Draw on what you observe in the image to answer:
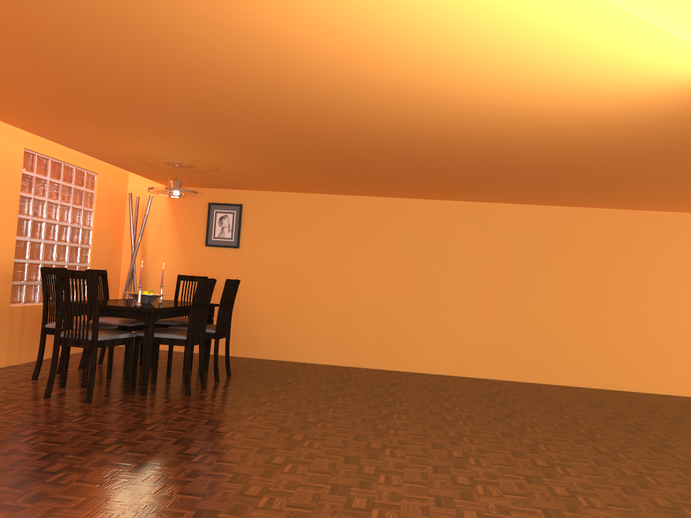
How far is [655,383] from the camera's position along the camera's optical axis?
220 inches

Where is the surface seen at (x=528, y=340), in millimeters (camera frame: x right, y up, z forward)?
(1757, -789, 5760)

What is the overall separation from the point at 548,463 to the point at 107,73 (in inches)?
112

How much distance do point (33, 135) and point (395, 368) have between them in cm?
381

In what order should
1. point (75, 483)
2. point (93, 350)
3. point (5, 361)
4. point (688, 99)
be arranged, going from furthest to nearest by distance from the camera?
point (5, 361) > point (93, 350) > point (688, 99) > point (75, 483)

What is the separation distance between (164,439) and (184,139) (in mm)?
1985

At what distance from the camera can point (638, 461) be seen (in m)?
3.19

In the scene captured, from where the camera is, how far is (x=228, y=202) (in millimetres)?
6203

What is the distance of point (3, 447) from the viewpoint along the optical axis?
267 centimetres

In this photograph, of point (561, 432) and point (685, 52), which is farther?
point (561, 432)

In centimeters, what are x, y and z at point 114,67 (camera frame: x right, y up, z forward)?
(-101, 84, 263)

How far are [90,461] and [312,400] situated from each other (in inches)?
72.2

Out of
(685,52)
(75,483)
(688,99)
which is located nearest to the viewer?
(685,52)

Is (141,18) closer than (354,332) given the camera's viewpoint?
Yes

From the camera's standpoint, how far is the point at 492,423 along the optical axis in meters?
3.84

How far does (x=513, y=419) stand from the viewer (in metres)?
4.03

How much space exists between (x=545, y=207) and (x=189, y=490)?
179 inches

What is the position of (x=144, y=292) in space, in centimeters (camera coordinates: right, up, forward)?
(-149, -25, 443)

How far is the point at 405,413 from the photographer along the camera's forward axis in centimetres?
398

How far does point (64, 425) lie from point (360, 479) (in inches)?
63.5

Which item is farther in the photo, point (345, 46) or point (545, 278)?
point (545, 278)

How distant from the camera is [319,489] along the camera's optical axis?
95.4 inches

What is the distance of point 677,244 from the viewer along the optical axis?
18.5ft
